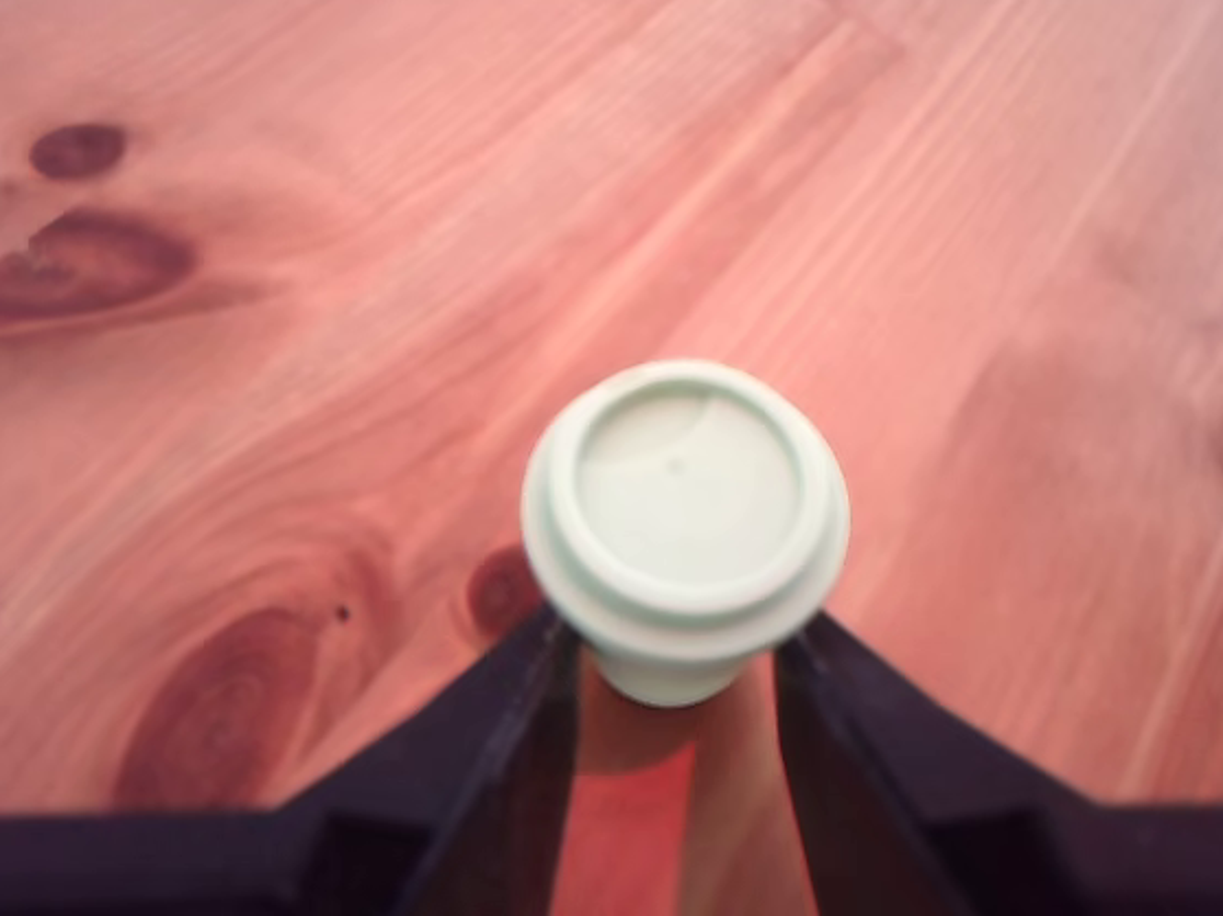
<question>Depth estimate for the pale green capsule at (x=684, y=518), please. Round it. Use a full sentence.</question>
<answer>In this image, the depth of the pale green capsule at (x=684, y=518) is roughly 0.11 m.</answer>
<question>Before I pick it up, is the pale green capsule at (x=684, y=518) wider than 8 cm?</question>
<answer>No.</answer>
